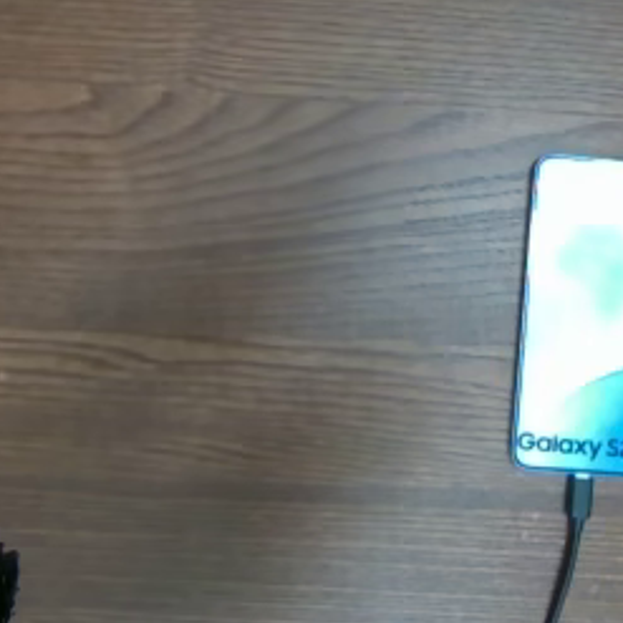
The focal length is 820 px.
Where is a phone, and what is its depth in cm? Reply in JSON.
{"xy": [601, 220], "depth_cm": 41.3}
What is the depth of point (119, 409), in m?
0.402
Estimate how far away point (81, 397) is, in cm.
40.1
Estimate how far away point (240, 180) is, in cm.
40.9
